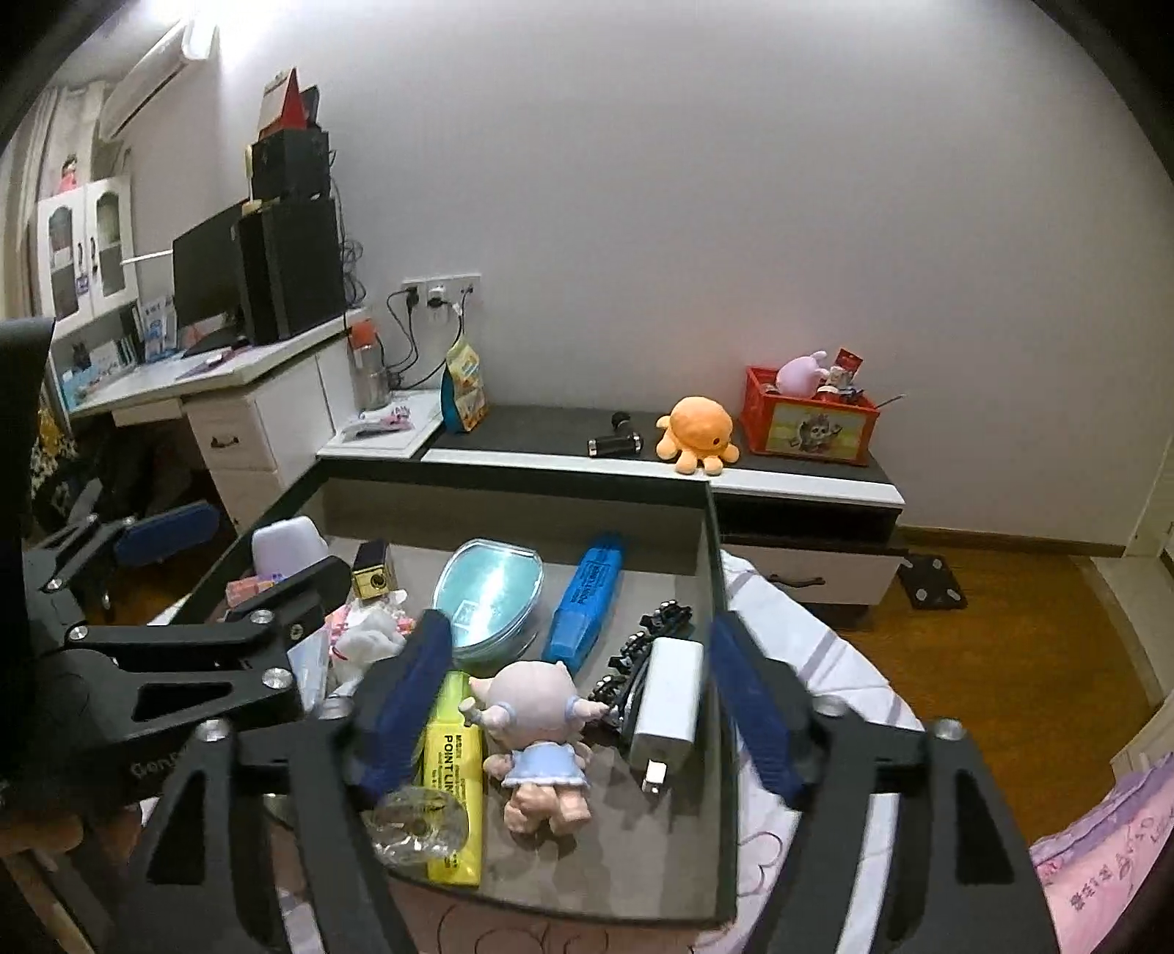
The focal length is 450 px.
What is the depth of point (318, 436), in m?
1.018
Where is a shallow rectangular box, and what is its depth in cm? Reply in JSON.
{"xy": [650, 859], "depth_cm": 13.6}
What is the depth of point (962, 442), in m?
1.097
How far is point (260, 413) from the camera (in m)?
0.804
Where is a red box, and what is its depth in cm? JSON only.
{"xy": [780, 425], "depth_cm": 98.2}
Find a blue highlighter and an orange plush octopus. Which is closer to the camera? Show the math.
Blue highlighter: pixel (577, 624), depth ≈ 22.2 cm
Orange plush octopus: pixel (698, 428), depth ≈ 93.4 cm
Compare the depths: 22.2 < 93.4
Closer: blue highlighter
